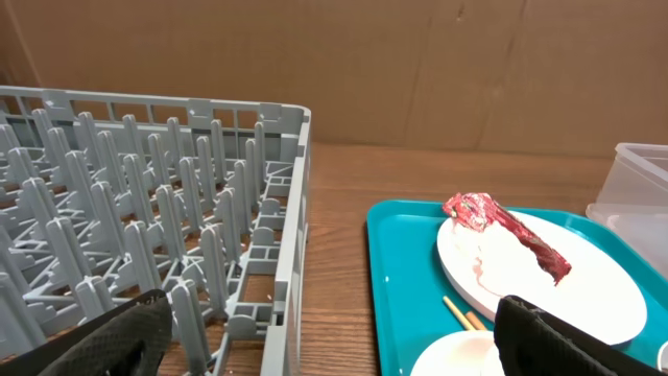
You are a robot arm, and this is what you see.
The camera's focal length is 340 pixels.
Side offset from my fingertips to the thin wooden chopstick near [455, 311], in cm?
10.7 cm to the right

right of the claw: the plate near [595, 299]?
yep

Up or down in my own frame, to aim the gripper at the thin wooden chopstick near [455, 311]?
down

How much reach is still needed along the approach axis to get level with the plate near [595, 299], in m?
0.171 m

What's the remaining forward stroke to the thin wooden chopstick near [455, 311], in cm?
15.1 cm

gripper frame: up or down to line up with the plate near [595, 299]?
down

